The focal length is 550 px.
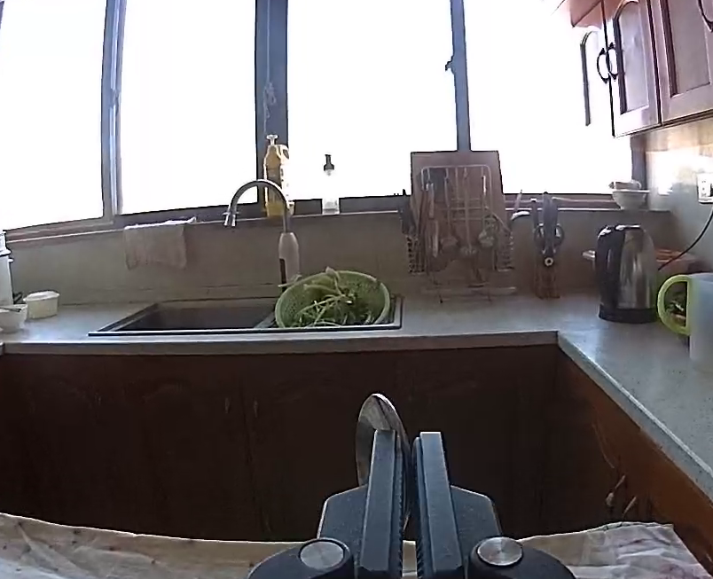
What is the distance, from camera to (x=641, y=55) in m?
1.145

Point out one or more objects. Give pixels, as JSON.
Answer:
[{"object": "spoon", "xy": [379, 410]}]

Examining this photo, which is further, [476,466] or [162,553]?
[476,466]

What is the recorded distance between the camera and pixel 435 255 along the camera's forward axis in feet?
4.977

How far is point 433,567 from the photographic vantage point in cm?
7.6

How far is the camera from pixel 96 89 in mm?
1905

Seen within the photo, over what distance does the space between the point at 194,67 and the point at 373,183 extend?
0.825 metres

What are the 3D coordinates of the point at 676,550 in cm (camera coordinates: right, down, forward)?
(30.9, 25.5, 42.3)

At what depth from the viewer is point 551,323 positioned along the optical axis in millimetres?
1195

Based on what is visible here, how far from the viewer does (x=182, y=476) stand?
1.275m

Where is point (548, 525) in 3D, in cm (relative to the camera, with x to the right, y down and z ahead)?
(43.9, 54.8, 112.8)

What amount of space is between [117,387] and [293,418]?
45.6cm

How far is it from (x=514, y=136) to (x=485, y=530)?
189.0 cm

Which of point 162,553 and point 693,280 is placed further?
point 693,280

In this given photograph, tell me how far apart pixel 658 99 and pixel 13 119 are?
236.8 centimetres

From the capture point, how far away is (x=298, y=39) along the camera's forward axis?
1834mm

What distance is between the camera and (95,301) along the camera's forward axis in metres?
1.805

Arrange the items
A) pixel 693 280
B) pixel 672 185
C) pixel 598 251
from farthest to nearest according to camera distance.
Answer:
pixel 672 185 > pixel 598 251 > pixel 693 280
